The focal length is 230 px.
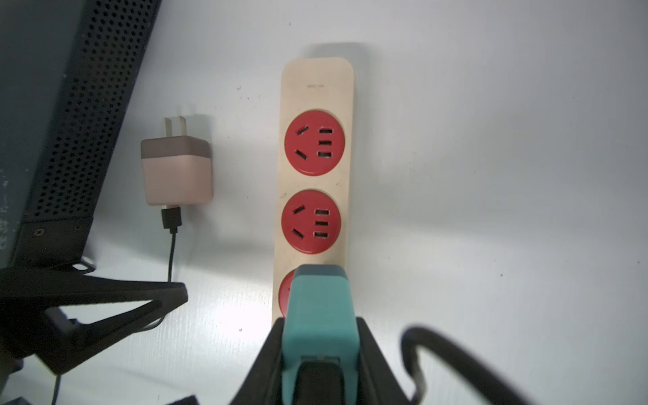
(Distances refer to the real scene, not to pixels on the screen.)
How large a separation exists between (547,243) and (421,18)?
160 mm

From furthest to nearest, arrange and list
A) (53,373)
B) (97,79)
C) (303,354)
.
(97,79)
(53,373)
(303,354)

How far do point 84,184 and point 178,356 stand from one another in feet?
0.506

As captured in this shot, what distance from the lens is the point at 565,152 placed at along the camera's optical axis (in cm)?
14.2

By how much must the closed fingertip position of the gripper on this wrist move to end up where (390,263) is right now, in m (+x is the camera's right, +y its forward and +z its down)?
(0.050, 0.066, -0.009)

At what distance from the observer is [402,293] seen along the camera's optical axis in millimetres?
160

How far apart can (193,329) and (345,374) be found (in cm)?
16.9

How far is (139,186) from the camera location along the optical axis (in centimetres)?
19.4

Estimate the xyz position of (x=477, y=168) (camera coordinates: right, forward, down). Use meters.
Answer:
(0.105, 0.150, -0.019)

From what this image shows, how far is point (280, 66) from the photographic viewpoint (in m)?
0.171

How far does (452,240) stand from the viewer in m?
0.154

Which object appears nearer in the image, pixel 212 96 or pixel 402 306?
pixel 402 306

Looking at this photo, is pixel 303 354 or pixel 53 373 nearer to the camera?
pixel 303 354

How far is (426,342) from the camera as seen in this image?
0.158 metres

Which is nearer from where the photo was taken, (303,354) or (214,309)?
(303,354)

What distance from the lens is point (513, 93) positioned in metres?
0.146

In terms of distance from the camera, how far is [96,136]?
181 millimetres

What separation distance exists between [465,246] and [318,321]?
0.124 metres

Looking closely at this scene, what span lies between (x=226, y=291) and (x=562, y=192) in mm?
243

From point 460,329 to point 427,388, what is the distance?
46mm

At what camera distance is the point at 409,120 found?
0.157 m

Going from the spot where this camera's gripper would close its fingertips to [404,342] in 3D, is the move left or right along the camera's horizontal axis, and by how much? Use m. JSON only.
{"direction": "right", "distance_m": 0.060}

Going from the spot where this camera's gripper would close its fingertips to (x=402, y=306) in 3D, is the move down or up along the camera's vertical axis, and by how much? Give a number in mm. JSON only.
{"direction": "down", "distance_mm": 20}

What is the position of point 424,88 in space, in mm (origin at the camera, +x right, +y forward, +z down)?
(72, 154, -70)

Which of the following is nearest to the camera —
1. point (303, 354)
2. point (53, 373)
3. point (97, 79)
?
point (303, 354)

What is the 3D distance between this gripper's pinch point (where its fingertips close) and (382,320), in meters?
0.087

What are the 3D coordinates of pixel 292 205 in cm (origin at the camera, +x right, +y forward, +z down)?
(-1.6, 14.1, 0.3)
